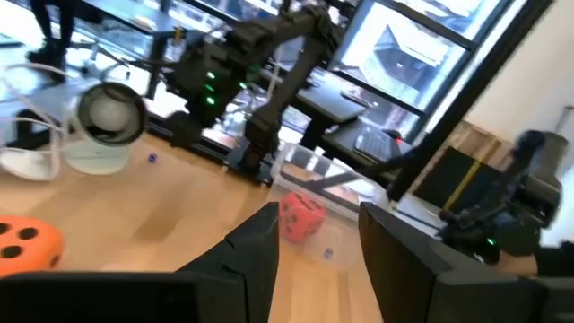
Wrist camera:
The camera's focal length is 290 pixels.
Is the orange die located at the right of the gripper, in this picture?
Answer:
No.
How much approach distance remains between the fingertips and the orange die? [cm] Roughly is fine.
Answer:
17
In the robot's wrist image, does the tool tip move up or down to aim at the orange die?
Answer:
down
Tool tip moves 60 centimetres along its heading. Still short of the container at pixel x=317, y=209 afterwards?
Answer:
No.
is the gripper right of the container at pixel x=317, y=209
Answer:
No.
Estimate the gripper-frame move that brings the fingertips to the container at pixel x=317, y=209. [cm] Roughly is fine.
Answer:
4 to the right, then 21 down, then 39 forward
